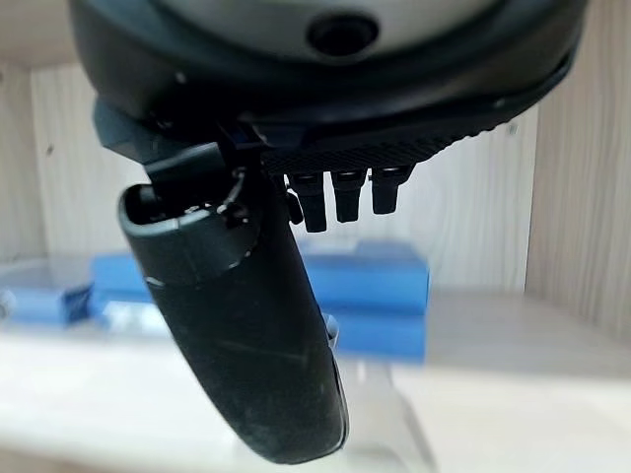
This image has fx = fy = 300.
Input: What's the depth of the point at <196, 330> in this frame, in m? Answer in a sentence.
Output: Seen from the camera, the point at <196, 330> lies at a depth of 0.063 metres.
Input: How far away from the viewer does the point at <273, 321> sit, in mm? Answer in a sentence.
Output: The point at <273, 321> has a depth from the camera of 67 millimetres.
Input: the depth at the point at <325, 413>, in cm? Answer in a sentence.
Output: Relative to the camera, the point at <325, 413> sits at a depth of 8.5 centimetres.
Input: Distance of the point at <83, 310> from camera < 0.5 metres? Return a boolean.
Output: True
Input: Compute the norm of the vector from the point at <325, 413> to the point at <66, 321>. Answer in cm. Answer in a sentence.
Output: The point at <66, 321> lies at a distance from the point at <325, 413> of about 30.1 centimetres.
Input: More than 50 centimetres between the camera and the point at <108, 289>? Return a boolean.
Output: False
